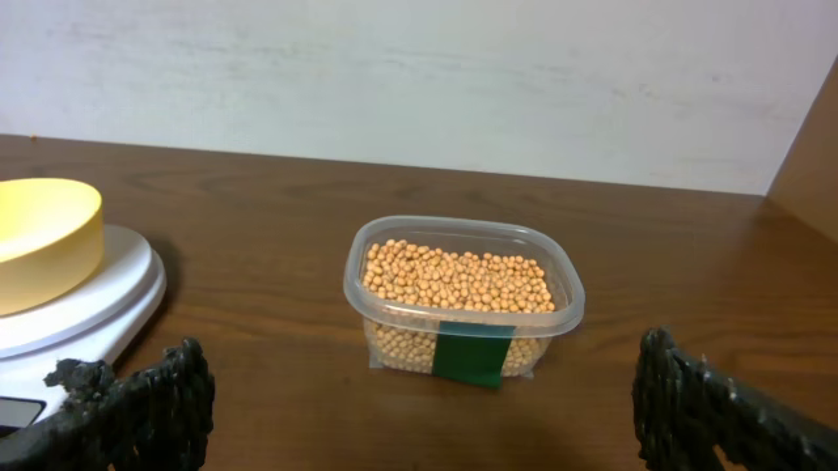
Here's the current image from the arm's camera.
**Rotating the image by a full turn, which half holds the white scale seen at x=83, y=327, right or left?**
left

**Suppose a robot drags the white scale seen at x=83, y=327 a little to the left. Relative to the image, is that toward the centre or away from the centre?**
away from the centre

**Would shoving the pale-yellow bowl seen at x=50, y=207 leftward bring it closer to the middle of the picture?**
no

